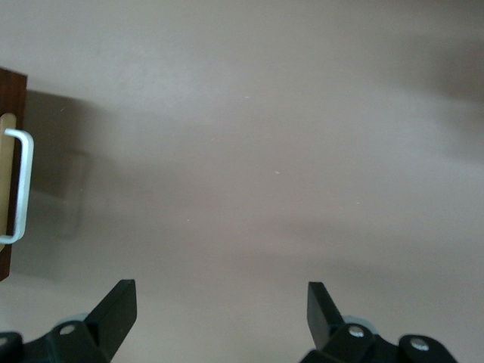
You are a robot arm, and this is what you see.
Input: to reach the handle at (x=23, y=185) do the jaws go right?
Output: No.
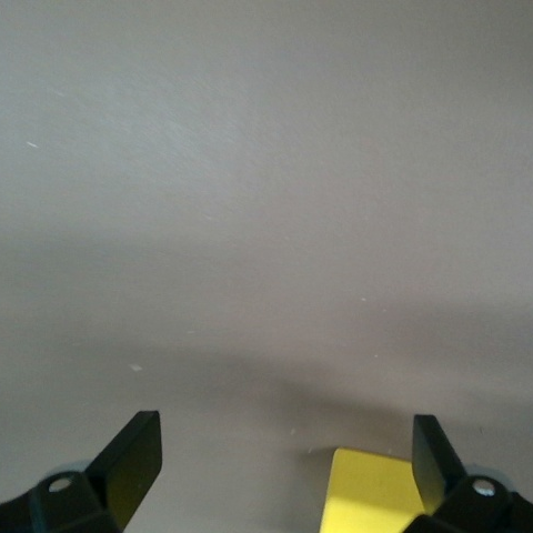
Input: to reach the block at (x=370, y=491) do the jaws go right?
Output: Yes.
